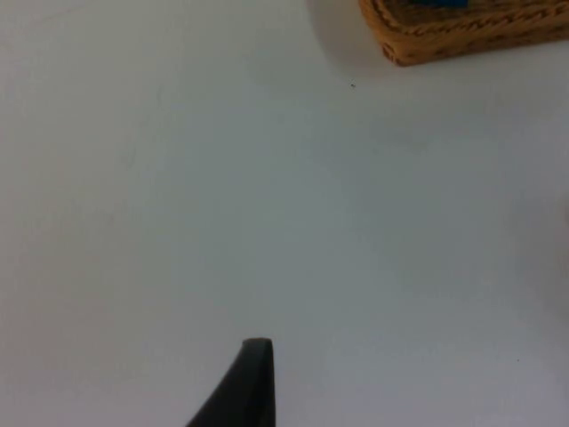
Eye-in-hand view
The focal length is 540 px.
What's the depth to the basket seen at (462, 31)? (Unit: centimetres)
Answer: It's about 37.3 centimetres away.
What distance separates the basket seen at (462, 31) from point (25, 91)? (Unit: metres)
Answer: Around 0.327 metres, point to point.
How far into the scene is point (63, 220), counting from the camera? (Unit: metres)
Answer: The depth is 0.393 metres.
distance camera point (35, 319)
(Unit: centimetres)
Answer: Roughly 37.0 centimetres.
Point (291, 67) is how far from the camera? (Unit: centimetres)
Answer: Maybe 43.7 centimetres.
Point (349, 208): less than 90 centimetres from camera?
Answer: yes
